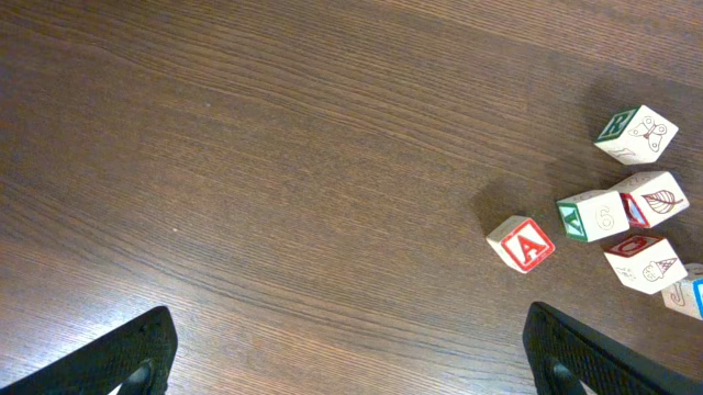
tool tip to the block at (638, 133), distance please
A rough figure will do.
Estimated at 27 cm.
